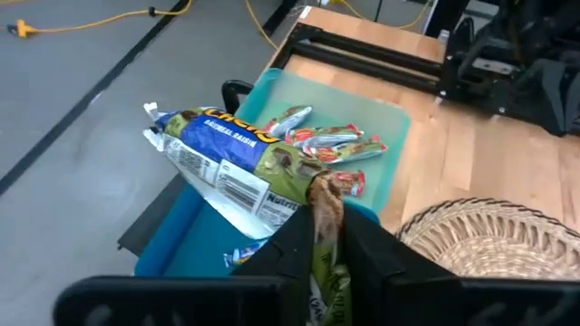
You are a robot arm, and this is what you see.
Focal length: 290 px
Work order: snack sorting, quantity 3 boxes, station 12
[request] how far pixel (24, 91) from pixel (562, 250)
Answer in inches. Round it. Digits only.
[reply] 94
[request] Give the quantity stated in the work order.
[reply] 3 boxes
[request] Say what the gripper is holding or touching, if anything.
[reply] A blue, green and white snack wrapper
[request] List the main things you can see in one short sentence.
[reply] There are several small wrapped snacks, a larger oatmeal raisin wrapper, teal and blue bins, a woven basket, a wooden table, black metal rails and yellow cables.
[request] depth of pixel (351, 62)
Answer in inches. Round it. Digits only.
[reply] 23
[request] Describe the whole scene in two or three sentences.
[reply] A black gripper is over a teal tray and a blue bin at the edge of a light wooden table, with shiny wrapped snacks in the tray. A round woven basket sits to the right, and black metal rails and equipment are at the back of the table. Yellow cables run across the grey floor, which has a dark stripe.
